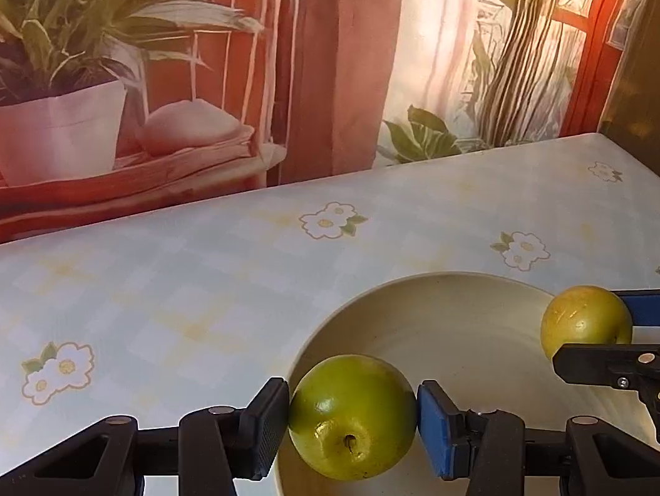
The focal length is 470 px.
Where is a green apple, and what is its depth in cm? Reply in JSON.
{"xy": [354, 416], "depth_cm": 13.9}
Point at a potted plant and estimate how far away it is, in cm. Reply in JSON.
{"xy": [37, 56], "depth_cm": 27.4}
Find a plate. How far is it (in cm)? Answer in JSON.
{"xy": [461, 330], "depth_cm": 25.6}
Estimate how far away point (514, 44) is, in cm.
47.3
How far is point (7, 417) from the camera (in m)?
0.192
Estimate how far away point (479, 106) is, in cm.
53.1
